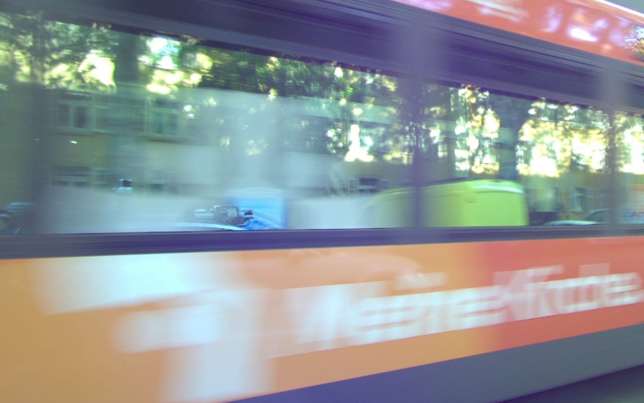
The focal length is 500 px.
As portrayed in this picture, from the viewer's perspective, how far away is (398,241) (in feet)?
8.82

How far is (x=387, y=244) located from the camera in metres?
2.65

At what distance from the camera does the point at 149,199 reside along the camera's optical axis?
7.10ft

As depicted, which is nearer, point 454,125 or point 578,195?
point 454,125

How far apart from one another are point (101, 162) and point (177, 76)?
45cm

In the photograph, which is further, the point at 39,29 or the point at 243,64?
the point at 243,64

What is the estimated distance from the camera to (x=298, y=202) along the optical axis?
2467mm

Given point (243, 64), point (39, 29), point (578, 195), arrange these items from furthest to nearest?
1. point (578, 195)
2. point (243, 64)
3. point (39, 29)

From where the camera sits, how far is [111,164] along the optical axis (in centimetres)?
210

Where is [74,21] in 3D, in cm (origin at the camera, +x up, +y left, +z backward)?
(68, 97, -204)

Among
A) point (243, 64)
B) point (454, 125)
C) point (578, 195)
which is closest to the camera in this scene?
point (243, 64)

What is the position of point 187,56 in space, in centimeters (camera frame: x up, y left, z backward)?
(61, 59, -223)

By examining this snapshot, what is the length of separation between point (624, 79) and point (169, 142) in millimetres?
3283

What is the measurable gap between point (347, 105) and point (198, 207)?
87 cm

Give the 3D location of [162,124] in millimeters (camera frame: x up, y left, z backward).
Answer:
(308, 657, -2128)

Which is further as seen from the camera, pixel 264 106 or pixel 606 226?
pixel 606 226

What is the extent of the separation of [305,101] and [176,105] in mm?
614

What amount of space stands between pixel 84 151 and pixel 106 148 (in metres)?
0.08

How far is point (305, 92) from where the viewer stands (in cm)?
247

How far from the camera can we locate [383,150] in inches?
108

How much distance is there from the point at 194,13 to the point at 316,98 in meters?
0.67

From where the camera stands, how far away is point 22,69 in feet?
6.39

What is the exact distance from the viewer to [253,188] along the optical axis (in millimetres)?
2360
